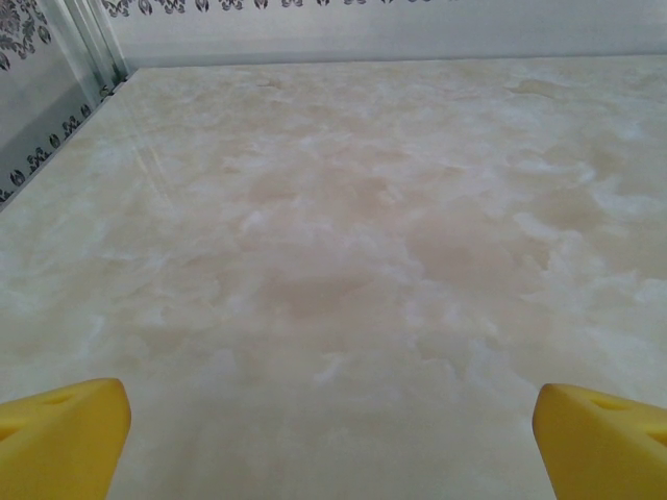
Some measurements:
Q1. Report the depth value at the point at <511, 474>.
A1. About 14.0 cm.

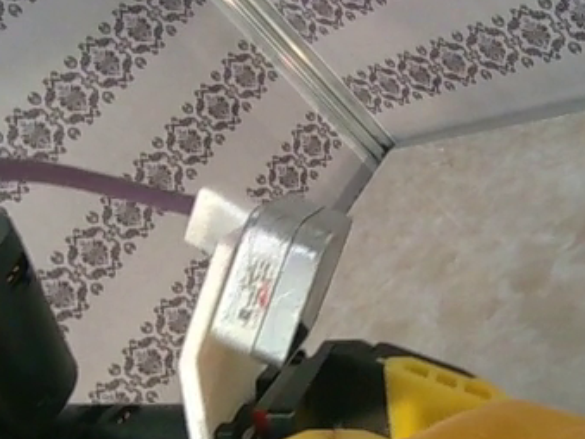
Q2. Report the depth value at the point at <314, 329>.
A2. About 73.3 cm.

